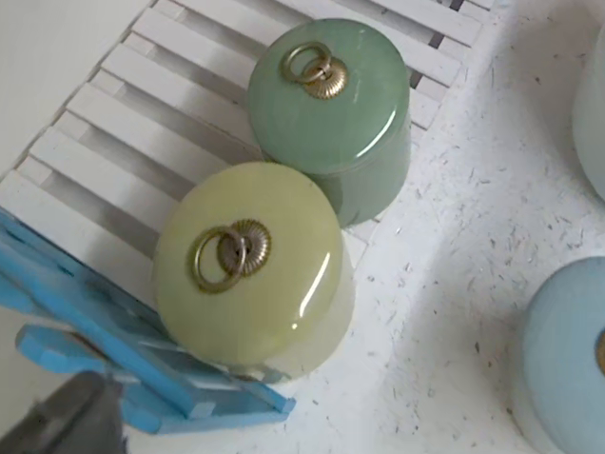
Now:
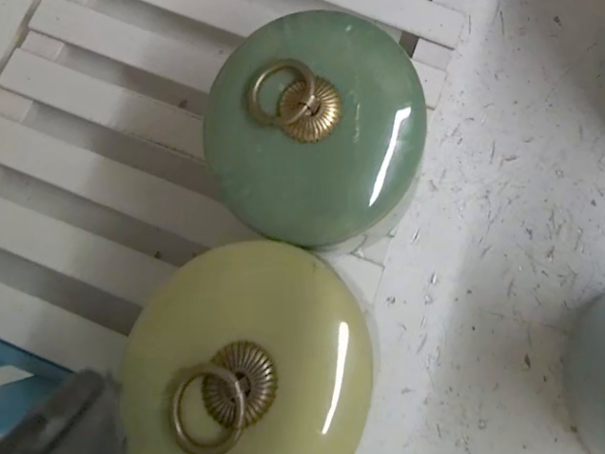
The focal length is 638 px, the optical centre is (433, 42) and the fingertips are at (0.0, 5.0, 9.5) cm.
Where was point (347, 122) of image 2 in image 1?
[350, 89]
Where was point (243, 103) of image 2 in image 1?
[280, 67]
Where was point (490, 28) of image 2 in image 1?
[482, 79]
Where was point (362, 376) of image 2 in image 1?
[336, 285]
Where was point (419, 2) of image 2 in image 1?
[427, 48]
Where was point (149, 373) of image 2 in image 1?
[182, 233]
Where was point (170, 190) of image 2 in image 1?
[213, 161]
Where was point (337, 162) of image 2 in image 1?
[338, 115]
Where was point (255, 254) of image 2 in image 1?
[270, 169]
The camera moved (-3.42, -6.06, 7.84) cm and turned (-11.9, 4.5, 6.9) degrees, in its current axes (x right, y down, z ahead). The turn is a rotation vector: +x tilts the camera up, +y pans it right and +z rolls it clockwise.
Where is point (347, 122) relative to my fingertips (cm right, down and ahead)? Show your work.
In image 1: (350, 89)
Lens distortion: small
With the camera's turn undone = (350, 89) rotated by (11.9, -4.5, -6.9) degrees = (296, -31)
Shift in y = -31 - 122 = -153 px
Pixels from centre = -31 - 42 = -73 px
Depth = (focal length * move down - pixels from centre * move ahead) / shift = (638 * (-6.06) - (-73) * 7.84) / (-153) = (-3866.28 - (-572.32)) / (-153) = -3293.96 / (-153) = 21.5 cm
Right of the camera ~ -2.9 cm
Down from the camera ~ 2.5 cm
From the fingertips = (right, down, depth) - fingertips = (-2.9, 2.5, 21.5) - (0.0, 5.0, 9.5) = (-2.9, -2.5, 12.0) cm
Would the fingertips close on that exact spot? no
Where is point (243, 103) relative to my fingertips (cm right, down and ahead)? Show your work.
In image 1: (280, 67)
Lens distortion: small
With the camera's turn undone = (280, 67) rotated by (11.9, -4.5, -6.9) degrees = (220, -45)
Shift in y = -45 - 103 = -148 px
Pixels from centre = -45 - 42 = -87 px
Depth = (focal length * move down - pixels from centre * move ahead) / shift = (638 * (-6.06) - (-87) * 7.84) / (-148) = (-3866.28 - (-682.08)) / (-148) = -3184.2 / (-148) = 21.5 cm
Right of the camera ~ -6.4 cm
Down from the camera ~ 1.9 cm
From the fingertips = (right, down, depth) - fingertips = (-6.4, 1.9, 21.5) - (0.0, 5.0, 9.5) = (-6.4, -3.1, 12.0) cm
Would the fingertips close on that exact spot? no
